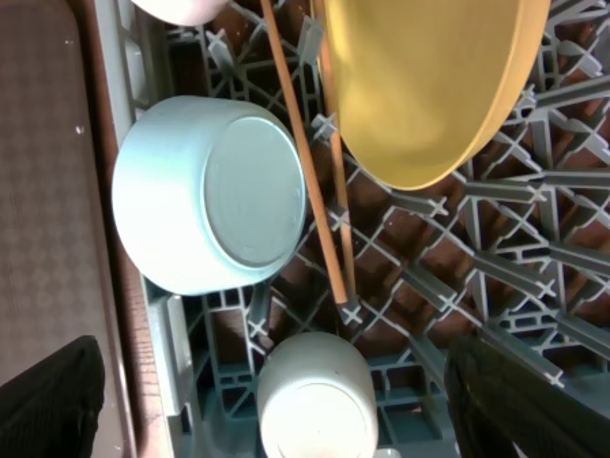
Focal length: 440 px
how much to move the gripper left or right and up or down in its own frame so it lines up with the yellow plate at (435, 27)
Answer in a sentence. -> The alignment correction needed for the yellow plate at (435, 27) in the gripper's frame is 0.079 metres to the right and 0.063 metres up.
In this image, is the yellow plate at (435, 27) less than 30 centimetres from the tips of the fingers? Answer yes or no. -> Yes
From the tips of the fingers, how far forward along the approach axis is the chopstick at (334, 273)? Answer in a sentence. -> Projected onto the approach axis, the distance from the fingertips to the chopstick at (334, 273) comes to 0.133 metres.
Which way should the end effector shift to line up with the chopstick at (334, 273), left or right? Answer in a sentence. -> To center on the chopstick at (334, 273), the arm must translate right.
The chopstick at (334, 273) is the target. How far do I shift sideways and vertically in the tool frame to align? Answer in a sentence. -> Aligning the claw with the chopstick at (334, 273) in the tool frame takes 0.037 metres to the right and 0.060 metres down.
